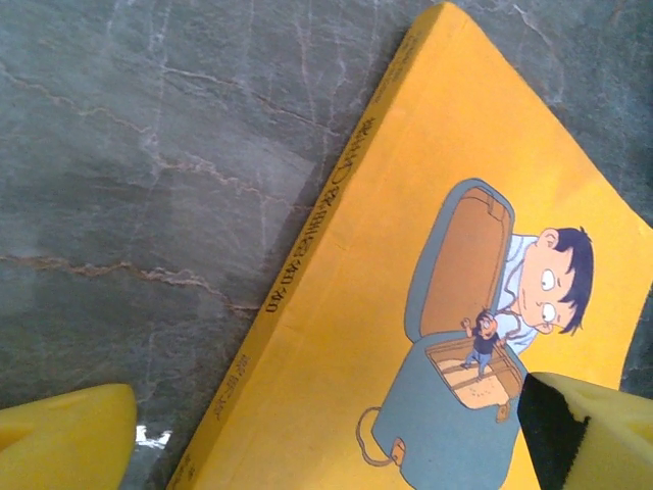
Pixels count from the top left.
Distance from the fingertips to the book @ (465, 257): 5.9 centimetres.
